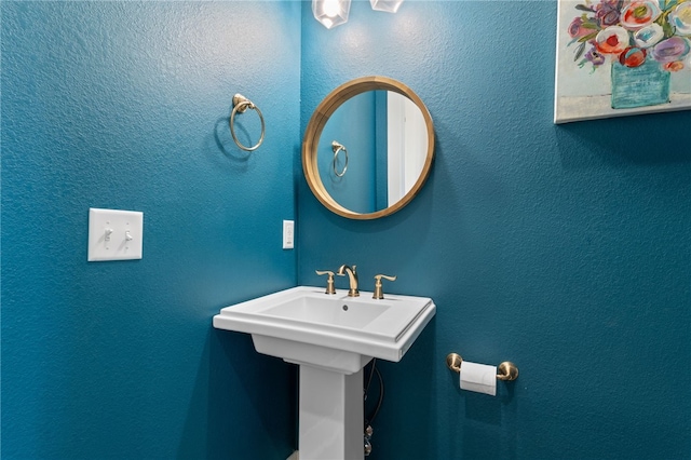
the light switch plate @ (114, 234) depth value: 82.0 cm
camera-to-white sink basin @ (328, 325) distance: 92.5 cm
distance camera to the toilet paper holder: 110.2 cm
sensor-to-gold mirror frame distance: 136.8 cm
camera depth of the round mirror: 132.5 cm
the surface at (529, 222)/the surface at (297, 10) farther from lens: the surface at (297, 10)
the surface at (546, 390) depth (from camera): 107.3 cm
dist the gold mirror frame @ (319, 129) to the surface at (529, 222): 73.3 cm
